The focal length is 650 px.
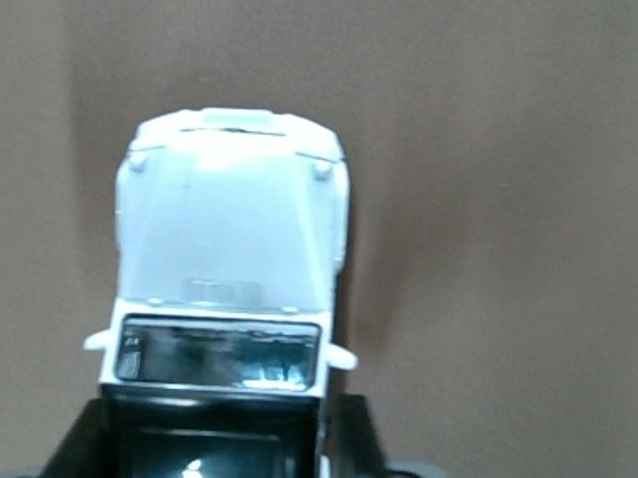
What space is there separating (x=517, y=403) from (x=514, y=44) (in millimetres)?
94

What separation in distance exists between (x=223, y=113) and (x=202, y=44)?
0.077 ft

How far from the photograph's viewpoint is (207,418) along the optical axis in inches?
5.19

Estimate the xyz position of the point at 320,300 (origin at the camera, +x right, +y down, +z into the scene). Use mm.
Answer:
(0, 13, 142)

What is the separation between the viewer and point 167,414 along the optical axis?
0.13 meters

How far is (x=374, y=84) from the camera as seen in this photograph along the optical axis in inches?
6.28

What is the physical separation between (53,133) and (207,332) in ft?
0.23

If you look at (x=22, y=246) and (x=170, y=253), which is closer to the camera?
(x=170, y=253)

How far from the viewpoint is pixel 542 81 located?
0.526 feet

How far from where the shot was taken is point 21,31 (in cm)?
15.4

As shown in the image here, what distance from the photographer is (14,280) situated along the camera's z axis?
172 mm

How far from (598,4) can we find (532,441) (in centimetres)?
11.5

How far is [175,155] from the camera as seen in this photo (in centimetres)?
13.4

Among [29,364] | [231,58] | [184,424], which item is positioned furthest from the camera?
[29,364]

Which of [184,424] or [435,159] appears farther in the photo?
[435,159]

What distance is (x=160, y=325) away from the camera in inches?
5.40

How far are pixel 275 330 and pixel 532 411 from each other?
0.08m

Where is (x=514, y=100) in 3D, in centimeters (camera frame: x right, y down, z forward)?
(4.8, -3.4, 16.1)

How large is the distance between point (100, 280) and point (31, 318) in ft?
0.07

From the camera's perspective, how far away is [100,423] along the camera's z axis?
0.478ft

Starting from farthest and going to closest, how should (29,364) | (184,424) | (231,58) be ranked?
(29,364) → (231,58) → (184,424)

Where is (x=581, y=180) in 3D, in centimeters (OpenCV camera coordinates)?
(6.5, -1.5, 16.7)

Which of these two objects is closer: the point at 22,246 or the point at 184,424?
the point at 184,424
